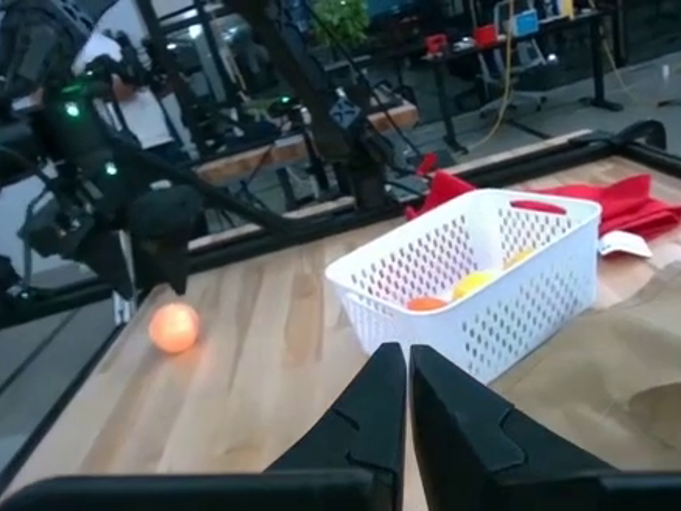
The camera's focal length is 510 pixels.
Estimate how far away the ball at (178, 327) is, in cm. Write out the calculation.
True size ≈ 5.4 cm
Opposite edges: (148, 327), (198, 327)
Size in pixels = 198 − 148 = 50 px
Distance = focal length × true size / size in pixels = 510 × 5.4 / 50 = 55.1 cm
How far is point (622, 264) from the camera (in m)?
0.47
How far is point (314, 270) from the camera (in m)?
0.66
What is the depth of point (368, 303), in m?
0.38
